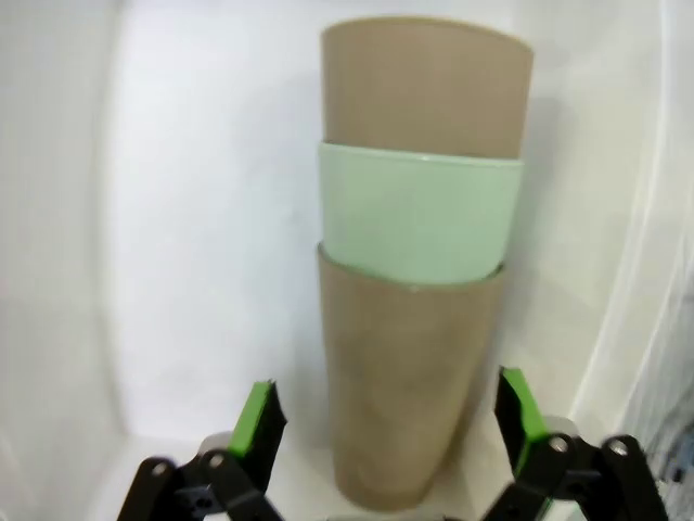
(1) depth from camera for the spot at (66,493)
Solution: Depth: 10.8 inches.
